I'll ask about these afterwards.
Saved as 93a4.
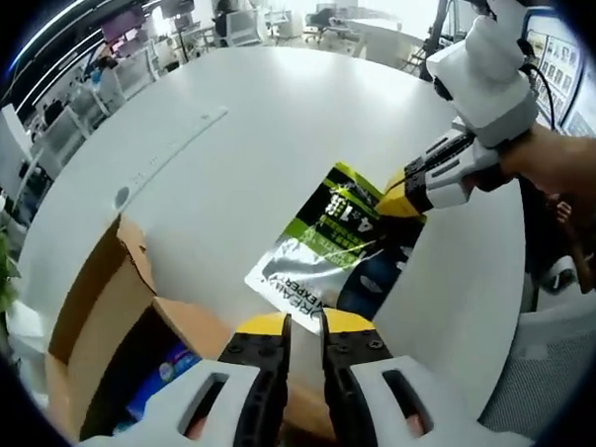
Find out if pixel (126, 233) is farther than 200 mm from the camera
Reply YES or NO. NO
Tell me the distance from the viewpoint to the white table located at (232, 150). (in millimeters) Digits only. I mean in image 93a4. 278
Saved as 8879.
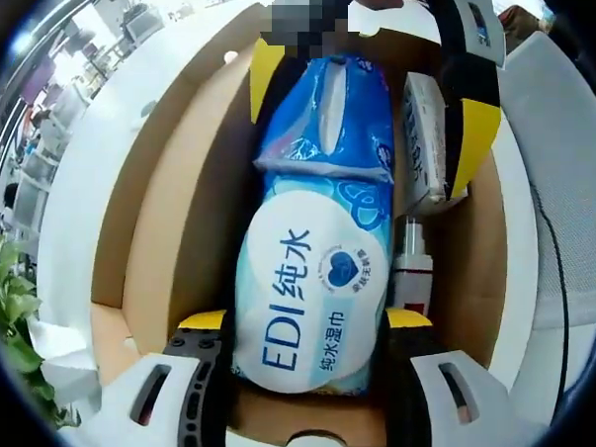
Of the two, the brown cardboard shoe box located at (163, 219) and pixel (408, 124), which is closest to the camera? brown cardboard shoe box located at (163, 219)
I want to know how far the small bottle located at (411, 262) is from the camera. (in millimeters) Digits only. 124
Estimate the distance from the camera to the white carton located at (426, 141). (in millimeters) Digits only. 108
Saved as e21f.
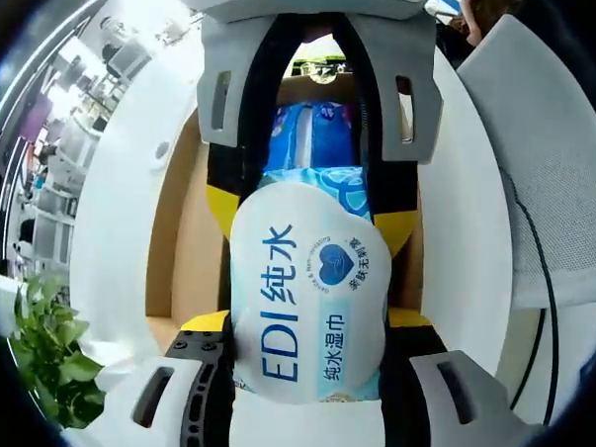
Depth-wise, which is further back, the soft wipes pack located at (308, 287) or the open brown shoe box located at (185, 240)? open brown shoe box
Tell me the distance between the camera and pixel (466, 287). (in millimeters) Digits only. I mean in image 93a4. 168
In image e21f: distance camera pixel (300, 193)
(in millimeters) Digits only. 95
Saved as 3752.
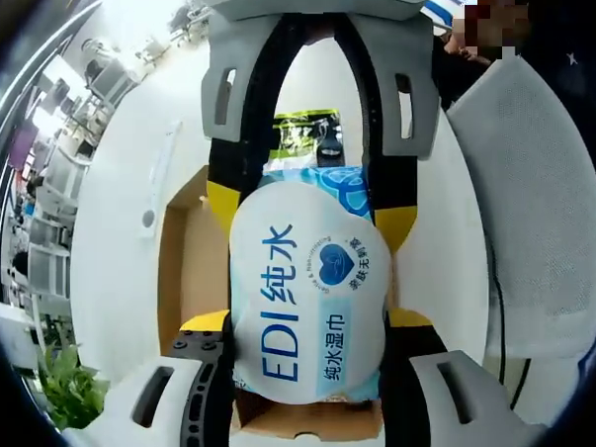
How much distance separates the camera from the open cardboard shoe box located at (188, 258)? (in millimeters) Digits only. 290
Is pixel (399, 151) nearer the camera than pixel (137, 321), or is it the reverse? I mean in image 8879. pixel (137, 321)
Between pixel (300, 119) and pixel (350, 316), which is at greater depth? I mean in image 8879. pixel (300, 119)
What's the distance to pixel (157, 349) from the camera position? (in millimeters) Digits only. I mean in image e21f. 253
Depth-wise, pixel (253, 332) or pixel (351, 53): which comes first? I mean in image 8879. pixel (253, 332)
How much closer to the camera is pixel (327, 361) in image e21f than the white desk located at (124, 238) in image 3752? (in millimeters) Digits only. 281
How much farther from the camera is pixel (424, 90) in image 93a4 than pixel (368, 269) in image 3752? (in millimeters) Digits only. 294
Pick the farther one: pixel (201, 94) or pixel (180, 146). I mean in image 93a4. pixel (201, 94)
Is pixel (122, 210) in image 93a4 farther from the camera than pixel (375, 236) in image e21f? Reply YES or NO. YES
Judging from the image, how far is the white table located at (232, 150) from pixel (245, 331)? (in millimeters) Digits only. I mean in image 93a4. 257
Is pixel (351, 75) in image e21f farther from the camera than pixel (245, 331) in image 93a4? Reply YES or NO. YES
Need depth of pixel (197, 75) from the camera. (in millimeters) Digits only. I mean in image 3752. 462
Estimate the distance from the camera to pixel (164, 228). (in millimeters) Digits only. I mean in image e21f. 249
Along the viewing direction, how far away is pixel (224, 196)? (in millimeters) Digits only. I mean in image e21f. 99
